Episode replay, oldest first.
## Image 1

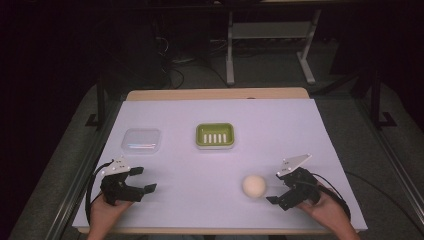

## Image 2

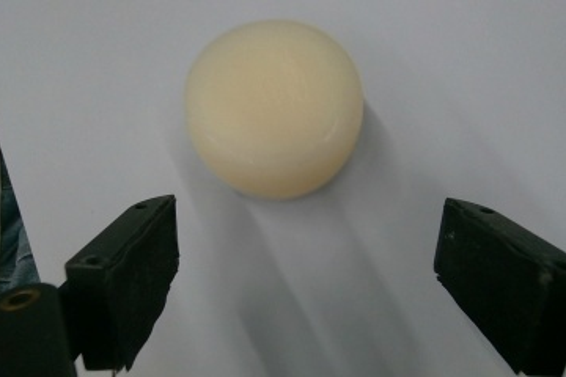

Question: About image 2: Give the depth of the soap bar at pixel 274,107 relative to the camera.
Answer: In camera coordinates, the soap bar at pixel 274,107 has a depth of 11.3 centimetres.

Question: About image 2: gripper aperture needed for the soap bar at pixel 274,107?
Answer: The soap bar at pixel 274,107 has a width of 6.1 centimetres.

